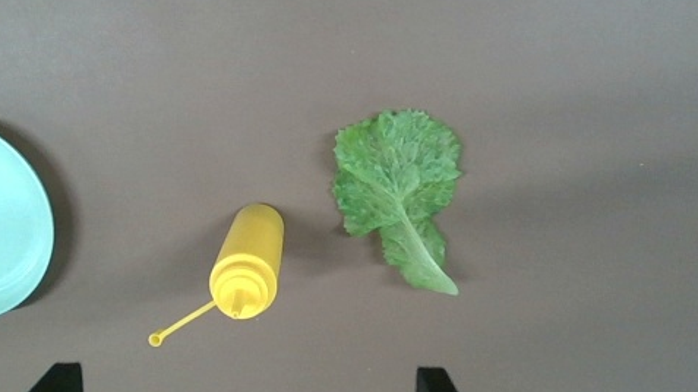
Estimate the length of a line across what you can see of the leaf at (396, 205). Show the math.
Physical size ≈ 13.7 cm
Opposite edges: (395, 265), (398, 112)
Size in the image = √((398 - 395)² + (265 - 112)²) = 153 px
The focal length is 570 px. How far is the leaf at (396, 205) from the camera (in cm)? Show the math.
Depth = focal length · physical size / size in the image = 570 · 13.7 / 153 = 51.0 cm
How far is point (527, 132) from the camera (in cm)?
49.9
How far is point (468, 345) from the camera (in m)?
0.548
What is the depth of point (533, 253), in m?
0.524
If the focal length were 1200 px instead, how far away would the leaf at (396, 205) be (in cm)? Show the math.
Depth = focal length · physical size / size in the image = 1200 · 13.7 / 153 = 107.5 cm
